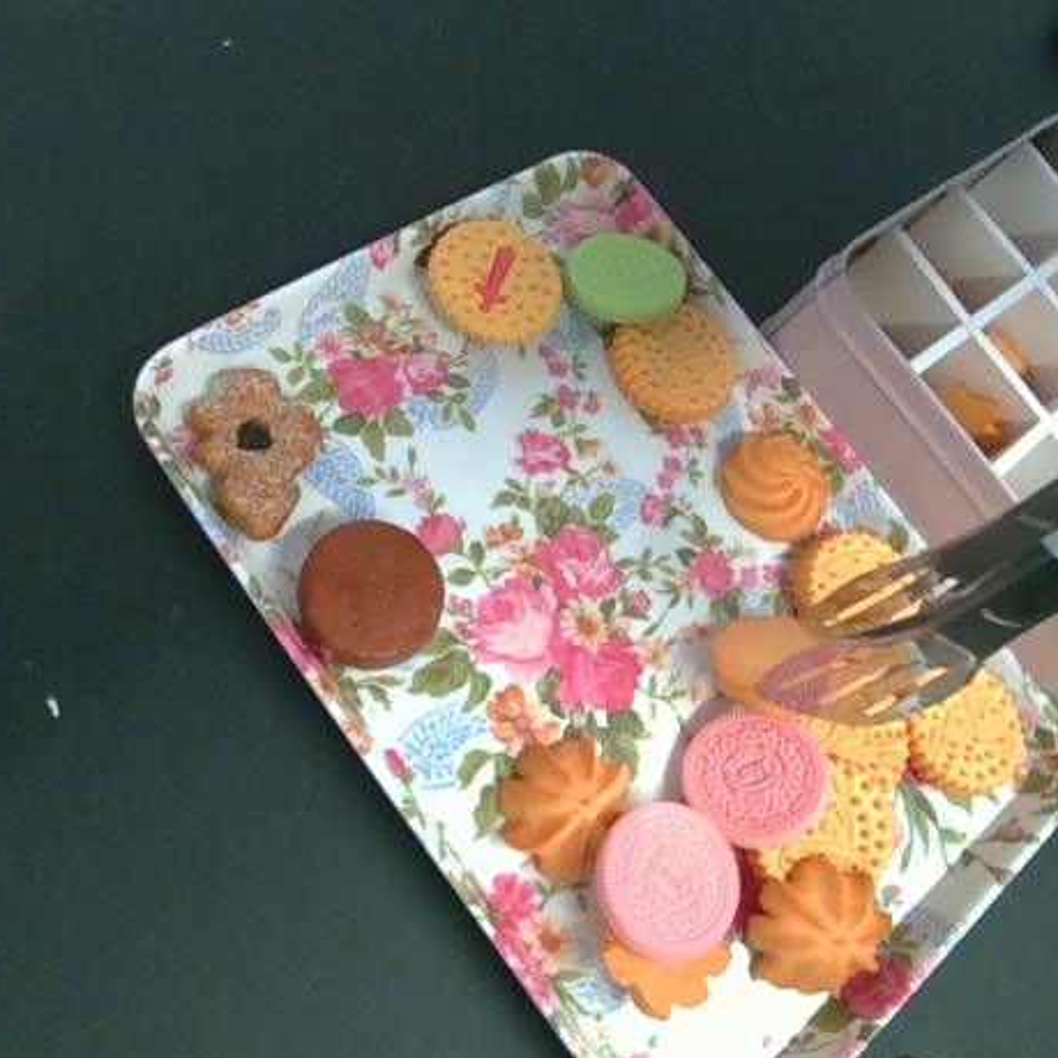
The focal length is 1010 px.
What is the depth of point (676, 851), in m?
0.294
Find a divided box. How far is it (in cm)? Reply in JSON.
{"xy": [893, 404], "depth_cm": 33.9}
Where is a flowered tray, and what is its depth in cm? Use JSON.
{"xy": [563, 565], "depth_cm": 33.4}
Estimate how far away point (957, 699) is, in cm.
34.6
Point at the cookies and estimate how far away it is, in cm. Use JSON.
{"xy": [757, 782], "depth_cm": 30.6}
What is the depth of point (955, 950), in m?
0.331
